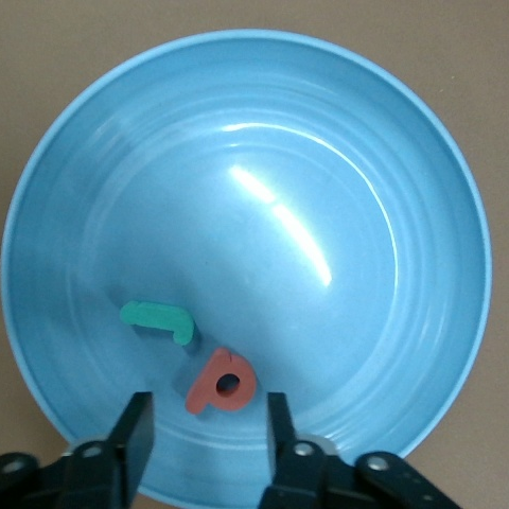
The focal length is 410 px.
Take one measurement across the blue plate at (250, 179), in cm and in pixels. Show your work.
Real size ~ 19.6 cm
Edges: (12, 343), (474, 184)
Apparent size = sqrt((474 - 12)**2 + (343 - 184)**2) = 489 px
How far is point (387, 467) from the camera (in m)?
0.10
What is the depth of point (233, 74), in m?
0.17
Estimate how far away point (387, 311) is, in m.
0.19
